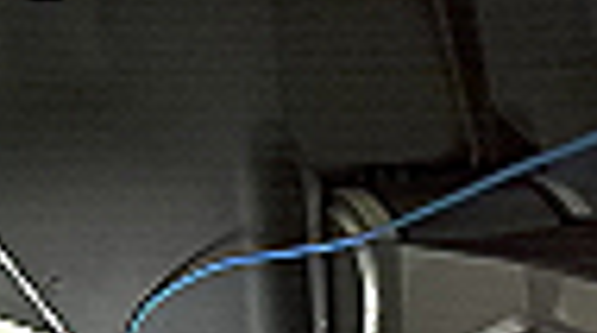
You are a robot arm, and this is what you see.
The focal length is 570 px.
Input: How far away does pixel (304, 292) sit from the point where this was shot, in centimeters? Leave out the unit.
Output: 39.8
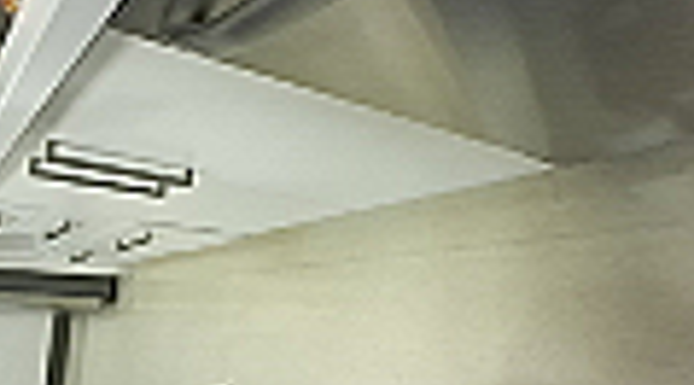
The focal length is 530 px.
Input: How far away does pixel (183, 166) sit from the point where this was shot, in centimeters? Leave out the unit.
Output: 87.9
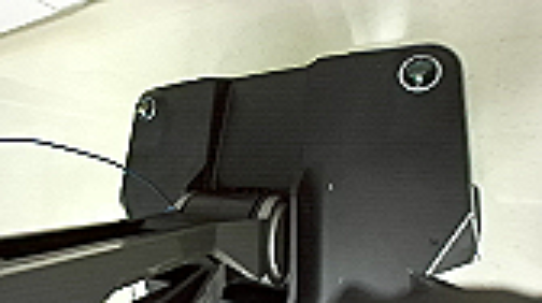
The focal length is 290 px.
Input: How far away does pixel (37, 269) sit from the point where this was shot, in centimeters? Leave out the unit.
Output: 16.7
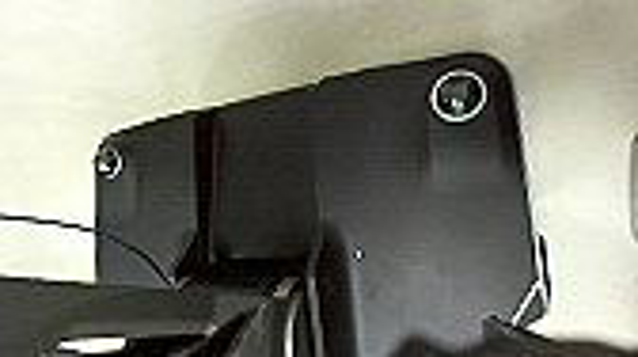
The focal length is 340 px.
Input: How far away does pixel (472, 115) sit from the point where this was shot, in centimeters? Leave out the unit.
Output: 35.2
